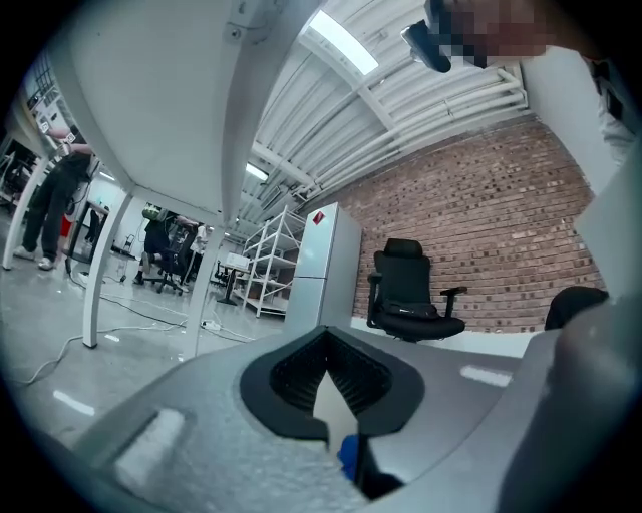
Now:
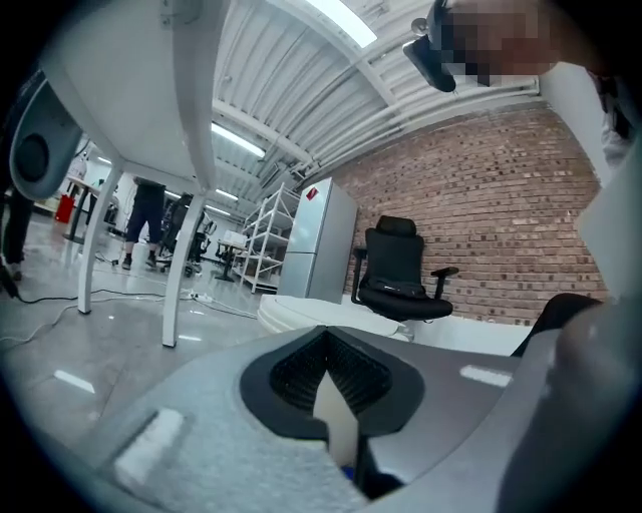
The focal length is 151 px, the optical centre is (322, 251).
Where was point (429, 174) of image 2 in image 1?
[430, 196]
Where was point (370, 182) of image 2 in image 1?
[373, 205]
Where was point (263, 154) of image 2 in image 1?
[265, 178]
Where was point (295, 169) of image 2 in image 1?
[297, 192]
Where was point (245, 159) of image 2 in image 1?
[247, 182]
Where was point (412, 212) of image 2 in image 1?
[416, 233]
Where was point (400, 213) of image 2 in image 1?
[405, 235]
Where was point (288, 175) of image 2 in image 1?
[290, 198]
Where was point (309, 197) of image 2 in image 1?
[316, 222]
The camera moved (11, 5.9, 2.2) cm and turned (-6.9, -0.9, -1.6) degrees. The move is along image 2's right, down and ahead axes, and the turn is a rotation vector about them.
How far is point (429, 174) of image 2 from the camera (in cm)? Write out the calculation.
Same point in image 1: (430, 196)
Lens distortion: too large to triangulate
Depth by eye ~ 126.5 cm
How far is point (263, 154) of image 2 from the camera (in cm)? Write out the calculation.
Same point in image 1: (265, 178)
Lens distortion: too large to triangulate
Depth by eye ~ 248.7 cm
